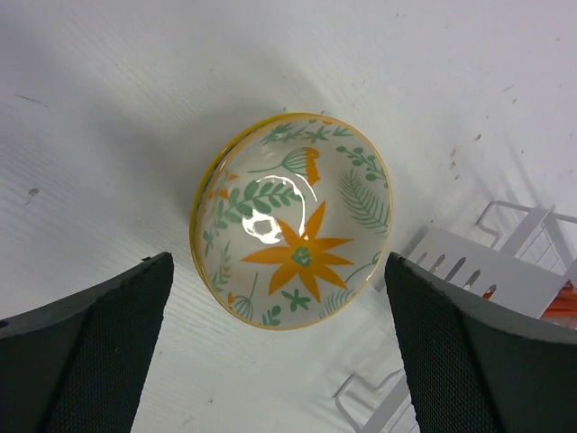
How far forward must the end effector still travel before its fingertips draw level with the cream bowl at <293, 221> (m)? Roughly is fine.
0.08 metres

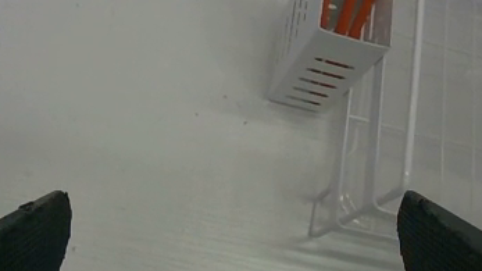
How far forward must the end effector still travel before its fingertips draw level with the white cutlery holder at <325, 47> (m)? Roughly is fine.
0.19 metres

